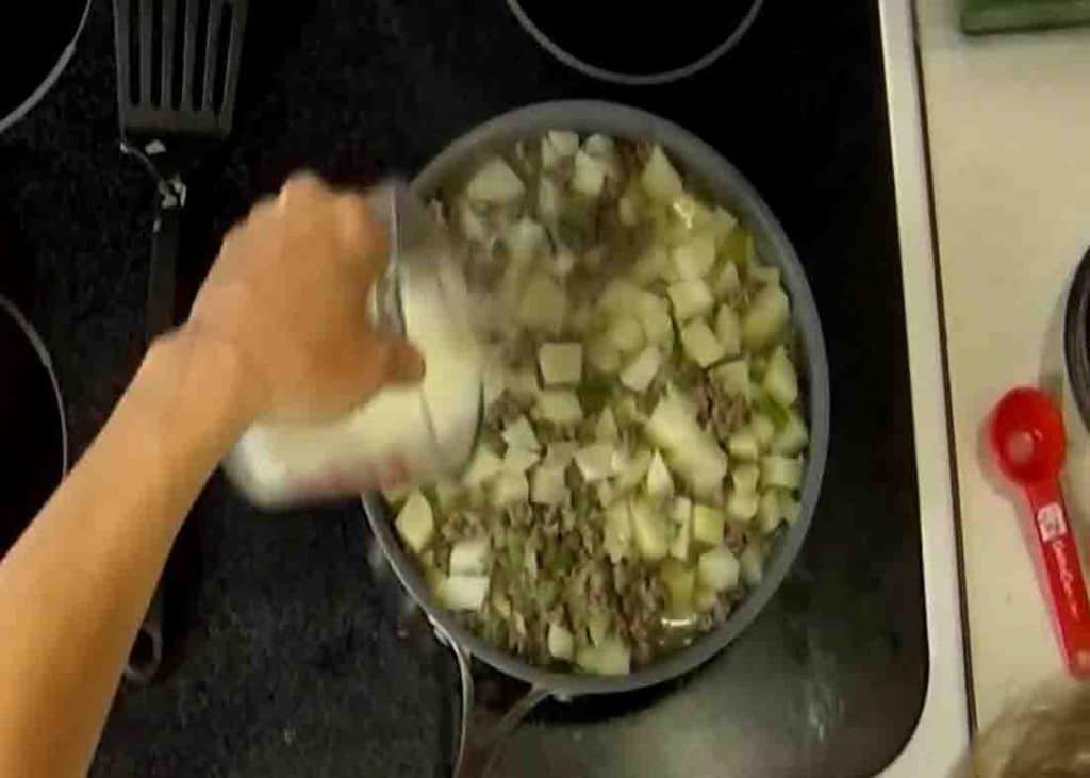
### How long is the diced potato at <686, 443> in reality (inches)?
1.8

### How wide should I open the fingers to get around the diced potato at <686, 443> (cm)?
2.1

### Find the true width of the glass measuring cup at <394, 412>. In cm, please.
13.0

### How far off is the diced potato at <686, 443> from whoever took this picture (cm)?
132.5

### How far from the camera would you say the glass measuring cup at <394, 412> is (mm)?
1236

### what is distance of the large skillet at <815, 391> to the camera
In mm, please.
1328

